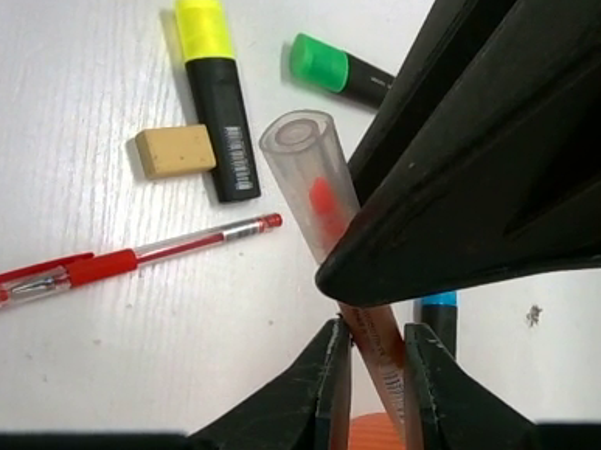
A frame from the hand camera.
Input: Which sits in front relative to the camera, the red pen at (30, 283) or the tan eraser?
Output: The red pen.
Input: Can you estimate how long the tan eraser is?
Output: 3.3 centimeters.
